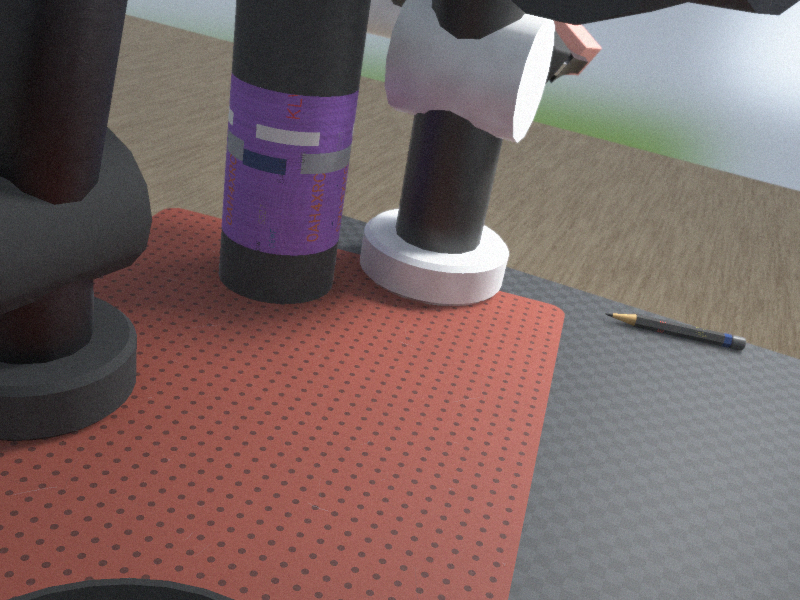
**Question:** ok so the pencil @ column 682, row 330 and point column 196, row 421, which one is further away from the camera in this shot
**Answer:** pencil @ column 682, row 330

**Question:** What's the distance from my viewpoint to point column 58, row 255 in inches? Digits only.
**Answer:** 16.3

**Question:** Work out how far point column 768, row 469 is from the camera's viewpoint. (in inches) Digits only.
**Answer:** 20.9

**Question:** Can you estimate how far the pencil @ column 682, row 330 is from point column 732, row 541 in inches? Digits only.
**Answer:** 9.3

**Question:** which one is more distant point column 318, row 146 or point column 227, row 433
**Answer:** point column 318, row 146

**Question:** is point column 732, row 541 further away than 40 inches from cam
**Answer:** no

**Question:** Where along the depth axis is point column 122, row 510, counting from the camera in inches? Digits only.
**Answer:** 16.2

